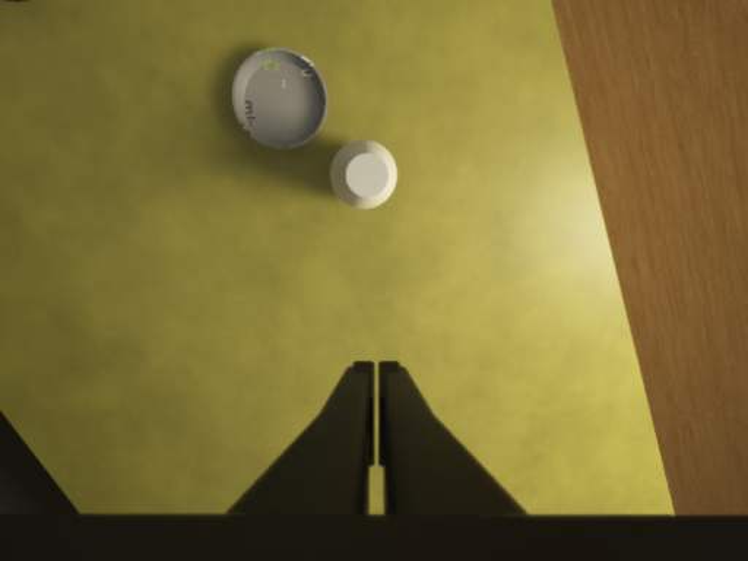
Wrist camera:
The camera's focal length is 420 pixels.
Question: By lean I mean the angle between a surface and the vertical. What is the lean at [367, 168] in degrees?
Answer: 90

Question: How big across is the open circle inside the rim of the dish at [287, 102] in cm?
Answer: 8

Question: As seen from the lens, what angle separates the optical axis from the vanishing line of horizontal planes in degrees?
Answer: 74

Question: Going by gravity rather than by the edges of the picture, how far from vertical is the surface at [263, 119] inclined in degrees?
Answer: 90

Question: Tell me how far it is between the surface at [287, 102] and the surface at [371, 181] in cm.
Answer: 14

